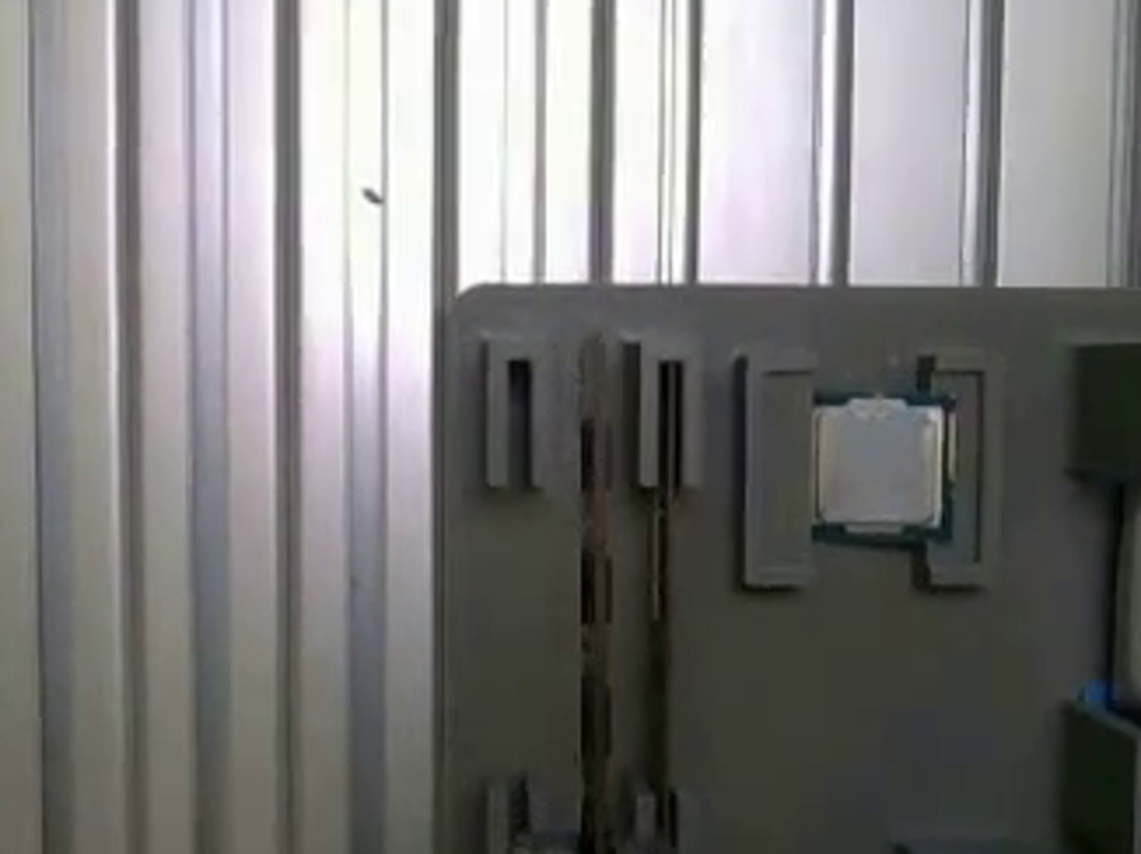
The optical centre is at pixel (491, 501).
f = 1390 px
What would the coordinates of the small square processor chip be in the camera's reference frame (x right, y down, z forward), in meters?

(0.095, -0.008, 0.343)

